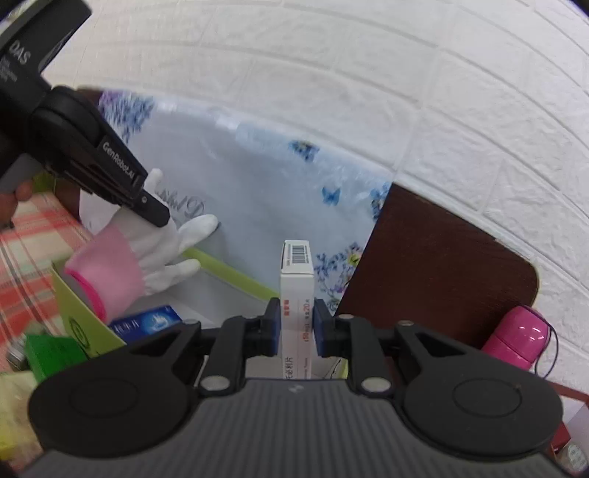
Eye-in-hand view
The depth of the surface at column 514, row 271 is 22 centimetres.
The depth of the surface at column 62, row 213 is 40 centimetres.
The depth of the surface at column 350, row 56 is 24 centimetres.
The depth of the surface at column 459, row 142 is 23 centimetres.
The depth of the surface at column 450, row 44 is 20 centimetres.
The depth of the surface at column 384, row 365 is 6 centimetres.
